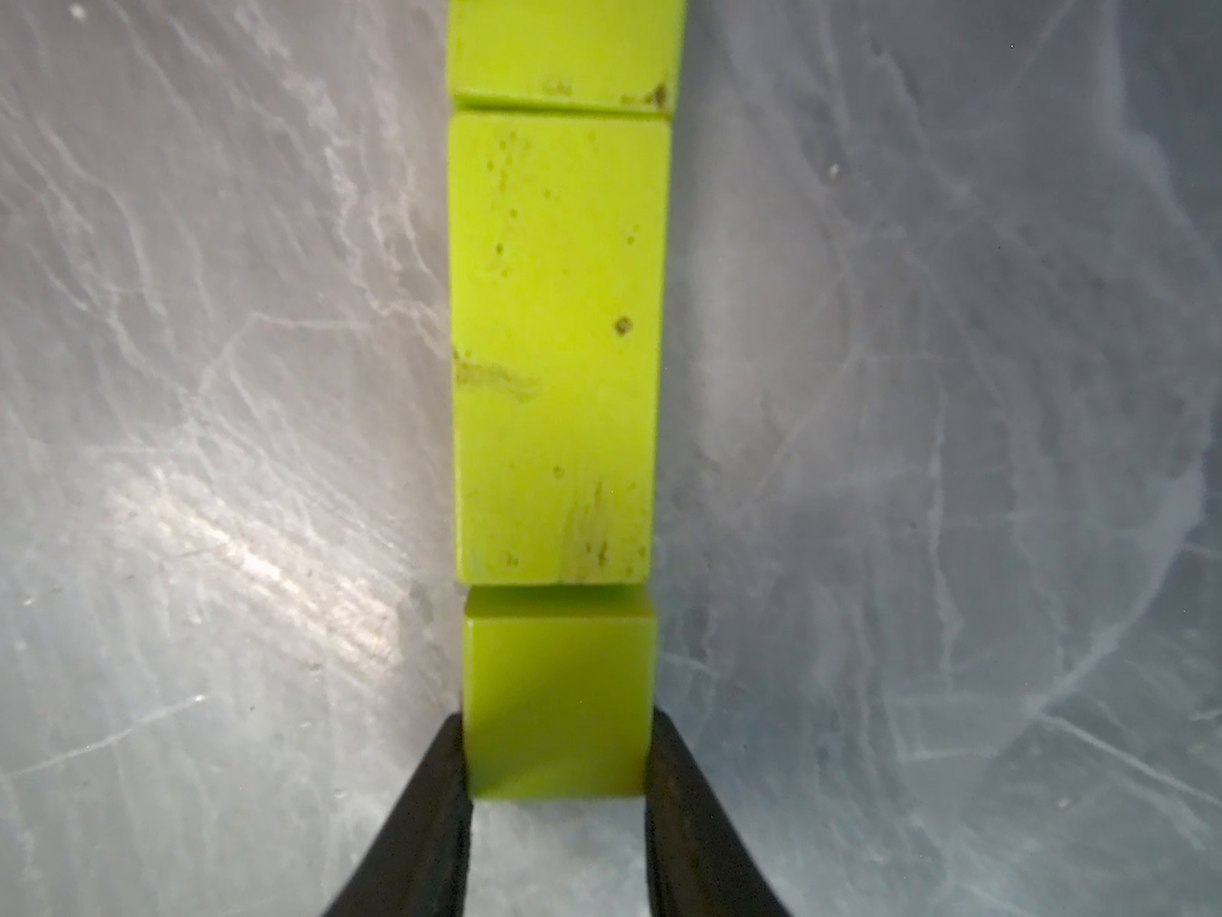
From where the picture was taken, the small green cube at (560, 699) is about 8.0 centimeters away.
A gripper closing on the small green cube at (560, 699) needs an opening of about 3.0 centimeters.
